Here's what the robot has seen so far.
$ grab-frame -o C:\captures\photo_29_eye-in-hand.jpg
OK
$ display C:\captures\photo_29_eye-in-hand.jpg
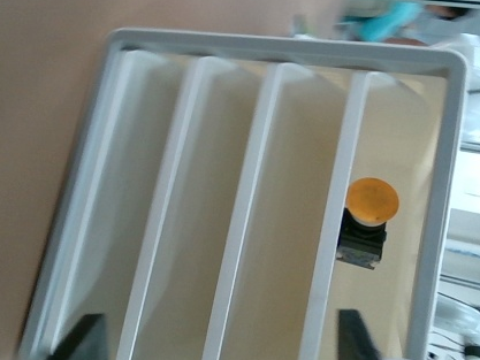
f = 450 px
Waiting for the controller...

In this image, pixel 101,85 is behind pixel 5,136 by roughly 7.1 centimeters.
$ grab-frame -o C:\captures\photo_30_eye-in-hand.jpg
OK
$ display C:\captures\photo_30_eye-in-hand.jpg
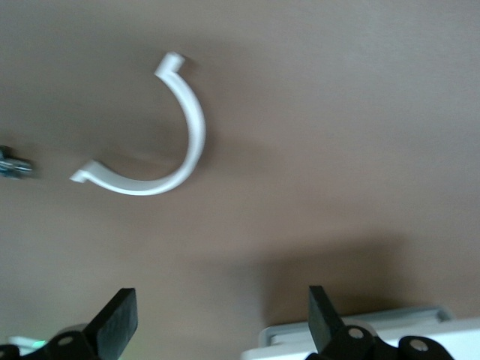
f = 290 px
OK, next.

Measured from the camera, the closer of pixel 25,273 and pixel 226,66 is pixel 226,66.
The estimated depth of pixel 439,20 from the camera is 27.1 centimeters.
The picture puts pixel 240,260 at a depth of 41.9 centimeters.
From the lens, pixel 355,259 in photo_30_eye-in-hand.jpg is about 40.7 centimeters away.
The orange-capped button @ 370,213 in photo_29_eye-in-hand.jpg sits 32.0 centimeters from the camera.
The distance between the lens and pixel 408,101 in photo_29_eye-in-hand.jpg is 32.6 centimeters.
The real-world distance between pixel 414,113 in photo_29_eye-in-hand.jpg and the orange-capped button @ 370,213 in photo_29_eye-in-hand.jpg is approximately 8.3 centimeters.
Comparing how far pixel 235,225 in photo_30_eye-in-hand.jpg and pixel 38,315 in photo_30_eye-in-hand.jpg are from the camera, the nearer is pixel 235,225 in photo_30_eye-in-hand.jpg.
